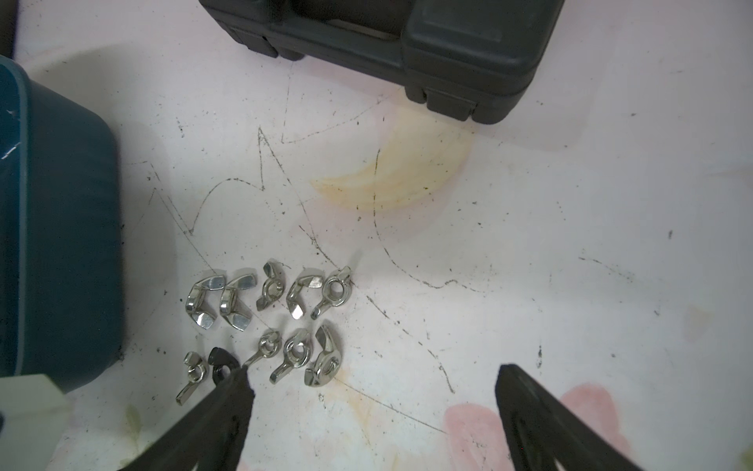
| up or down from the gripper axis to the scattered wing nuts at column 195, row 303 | Down |
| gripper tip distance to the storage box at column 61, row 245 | 0.236 m |
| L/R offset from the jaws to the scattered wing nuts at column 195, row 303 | Left 0.133 m |
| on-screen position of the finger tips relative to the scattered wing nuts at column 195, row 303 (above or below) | Below |
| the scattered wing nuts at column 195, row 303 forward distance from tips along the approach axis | 0.090 m |
